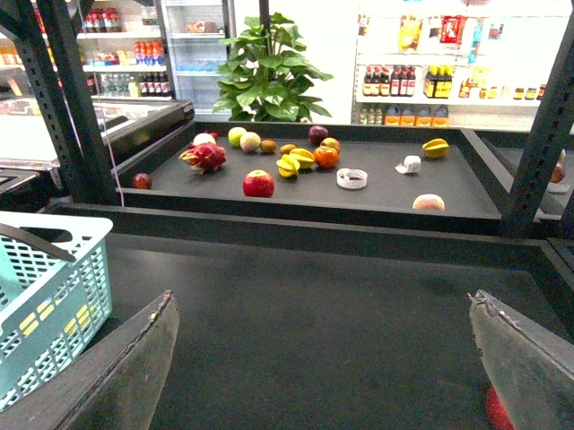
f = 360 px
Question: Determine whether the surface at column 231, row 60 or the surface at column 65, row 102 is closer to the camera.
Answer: the surface at column 65, row 102

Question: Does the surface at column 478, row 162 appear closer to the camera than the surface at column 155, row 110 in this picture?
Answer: yes

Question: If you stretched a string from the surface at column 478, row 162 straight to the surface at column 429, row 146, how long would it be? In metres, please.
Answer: 0.19 m

